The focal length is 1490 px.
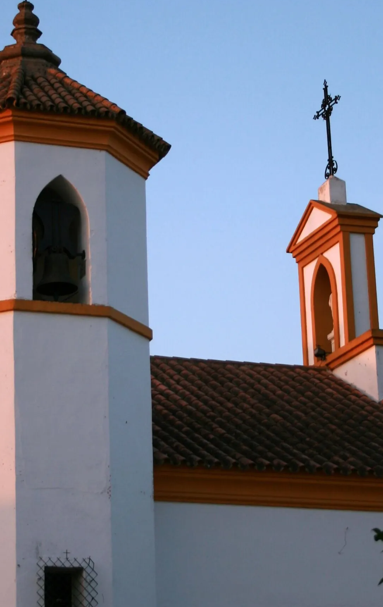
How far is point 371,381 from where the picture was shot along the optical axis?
56.3 ft

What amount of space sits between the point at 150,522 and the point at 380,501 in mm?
2791

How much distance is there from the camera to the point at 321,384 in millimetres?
17324

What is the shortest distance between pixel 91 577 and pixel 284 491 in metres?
2.77

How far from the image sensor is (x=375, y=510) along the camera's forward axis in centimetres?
1481

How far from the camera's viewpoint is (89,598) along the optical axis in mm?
12217

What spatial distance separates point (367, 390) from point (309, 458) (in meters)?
2.74

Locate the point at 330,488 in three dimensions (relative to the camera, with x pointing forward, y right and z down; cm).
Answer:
(1459, 135, 180)

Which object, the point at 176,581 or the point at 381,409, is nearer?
the point at 176,581

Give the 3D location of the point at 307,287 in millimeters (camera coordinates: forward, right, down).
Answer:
(19279, 1493, -209)

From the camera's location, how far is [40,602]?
12.0 meters

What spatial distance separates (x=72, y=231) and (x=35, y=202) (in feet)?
1.49

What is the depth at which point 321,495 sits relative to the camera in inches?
573

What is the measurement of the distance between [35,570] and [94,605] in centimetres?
57

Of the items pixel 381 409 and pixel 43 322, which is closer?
pixel 43 322

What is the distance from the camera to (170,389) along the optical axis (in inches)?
627

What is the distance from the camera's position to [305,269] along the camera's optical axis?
762 inches

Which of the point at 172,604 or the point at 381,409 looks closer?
the point at 172,604

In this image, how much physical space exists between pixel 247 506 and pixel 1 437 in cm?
287

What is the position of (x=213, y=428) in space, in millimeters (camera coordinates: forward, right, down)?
(14942, 223, 1244)

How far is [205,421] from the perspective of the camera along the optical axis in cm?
1510
